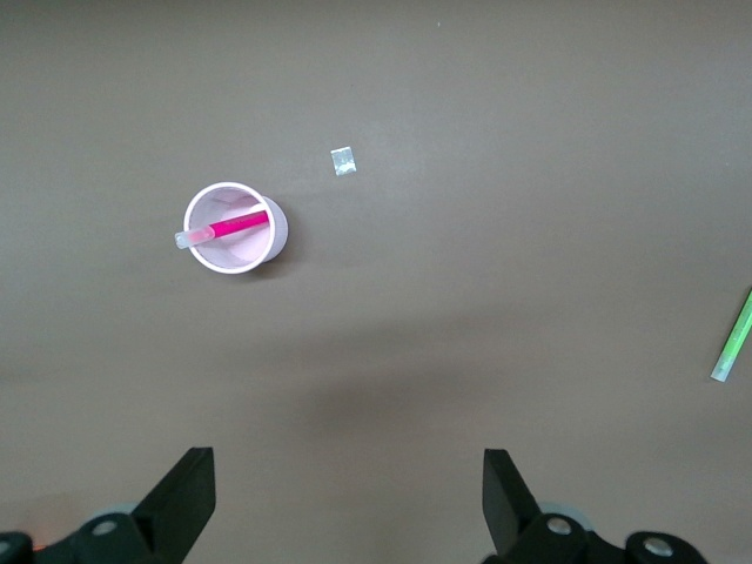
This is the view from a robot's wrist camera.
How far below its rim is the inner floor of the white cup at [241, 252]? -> approximately 8.8 centimetres
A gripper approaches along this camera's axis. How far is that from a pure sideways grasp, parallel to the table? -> approximately 83°
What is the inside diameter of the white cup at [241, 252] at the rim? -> approximately 8.3 centimetres
